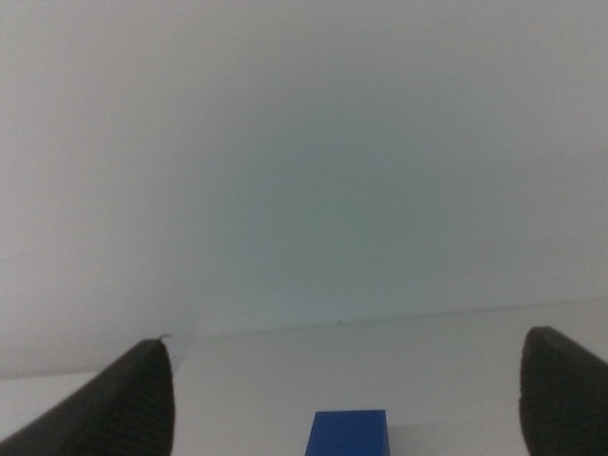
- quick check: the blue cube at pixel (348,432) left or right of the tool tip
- I'd say right.
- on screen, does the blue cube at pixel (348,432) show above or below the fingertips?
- The blue cube at pixel (348,432) appears below the fingertips in the photo.
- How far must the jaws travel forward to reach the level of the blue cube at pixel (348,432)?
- 21.0 cm.
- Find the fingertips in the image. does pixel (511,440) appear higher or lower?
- Pixel (511,440) is lower in the image.
